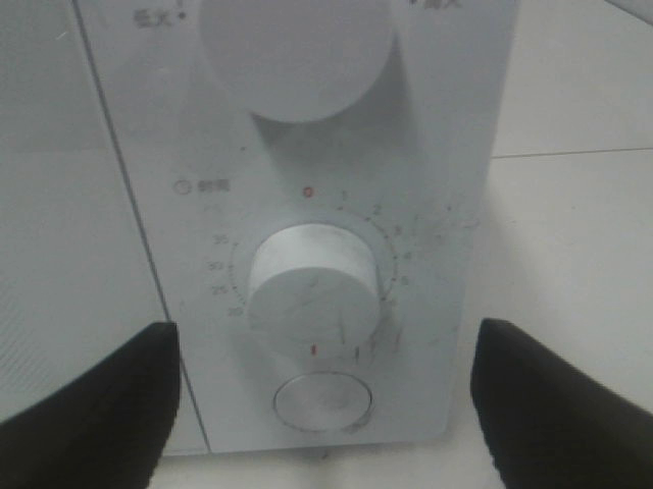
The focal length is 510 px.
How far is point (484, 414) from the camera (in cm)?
11.5
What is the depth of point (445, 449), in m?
0.22
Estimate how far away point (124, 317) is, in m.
0.16
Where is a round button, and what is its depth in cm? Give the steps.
Pixel: (324, 401)
Edge pixels: (273, 402), (371, 402)
Size in pixels = 371 - 273 = 98 px
Physical size ≈ 3.6 cm
Distance = focal length × physical size / size in pixels = 510 × 3.6 / 98 = 18.7 cm
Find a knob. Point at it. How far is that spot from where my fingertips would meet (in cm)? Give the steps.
Where the fingertips would meet: at (327, 357), depth ≈ 12.0 cm
Knob: at (313, 282), depth ≈ 13.0 cm
Forward = object depth - fingertip depth = 13.0 - 12.0 = 1.0 cm
Right of the fingertips ≈ -0.4 cm
Down from the fingertips ≈ -1.7 cm
Straight-line distance = √(forward² + right² + down²) = √(1.0² + (-0.4)² + (-1.7)²) = 2.0 cm
